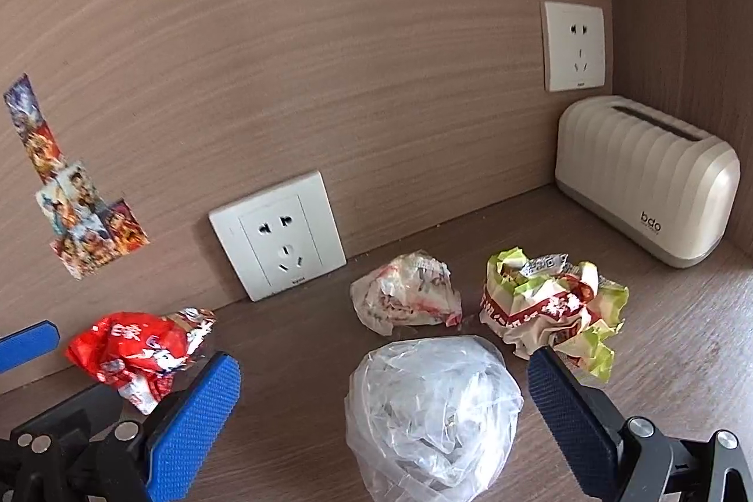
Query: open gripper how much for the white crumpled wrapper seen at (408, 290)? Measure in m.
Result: It's about 0.045m across.
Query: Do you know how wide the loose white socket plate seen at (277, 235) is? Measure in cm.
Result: The loose white socket plate seen at (277, 235): about 8.5cm.
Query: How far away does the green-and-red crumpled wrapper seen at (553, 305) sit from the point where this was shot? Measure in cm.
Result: That's 15.8cm.
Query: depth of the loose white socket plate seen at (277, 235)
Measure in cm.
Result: About 25.3cm from the camera.
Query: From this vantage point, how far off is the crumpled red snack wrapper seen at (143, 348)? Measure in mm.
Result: Estimated at 188mm.
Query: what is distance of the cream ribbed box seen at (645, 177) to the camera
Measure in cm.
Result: It's about 21.3cm away.
